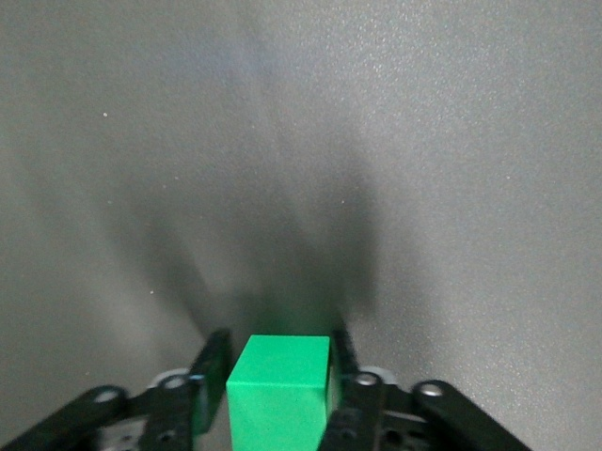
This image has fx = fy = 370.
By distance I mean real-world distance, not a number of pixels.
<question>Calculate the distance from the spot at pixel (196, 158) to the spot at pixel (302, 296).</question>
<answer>7.0 centimeters</answer>
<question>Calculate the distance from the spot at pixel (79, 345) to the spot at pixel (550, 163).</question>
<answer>21.0 centimeters</answer>
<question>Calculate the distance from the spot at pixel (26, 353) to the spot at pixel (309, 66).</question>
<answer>18.0 centimeters</answer>
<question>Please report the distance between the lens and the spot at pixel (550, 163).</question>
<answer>13.1 centimeters</answer>
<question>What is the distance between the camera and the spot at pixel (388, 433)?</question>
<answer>10.6 centimeters</answer>
